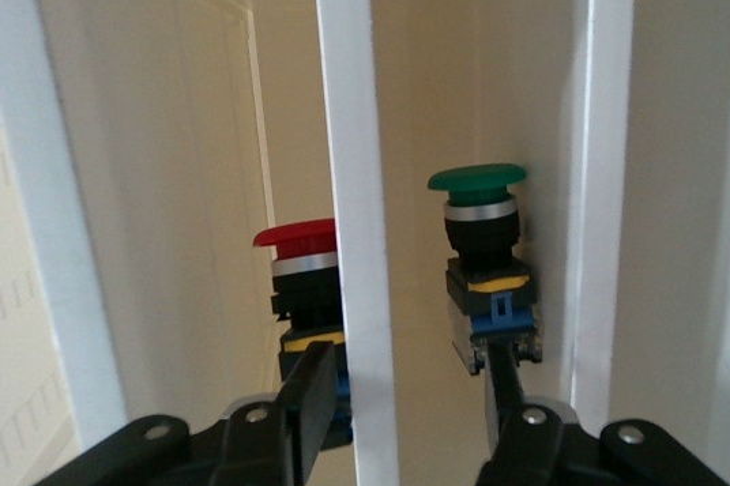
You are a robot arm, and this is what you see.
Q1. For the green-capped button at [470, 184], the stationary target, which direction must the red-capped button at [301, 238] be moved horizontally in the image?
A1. right

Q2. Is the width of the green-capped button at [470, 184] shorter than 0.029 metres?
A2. yes

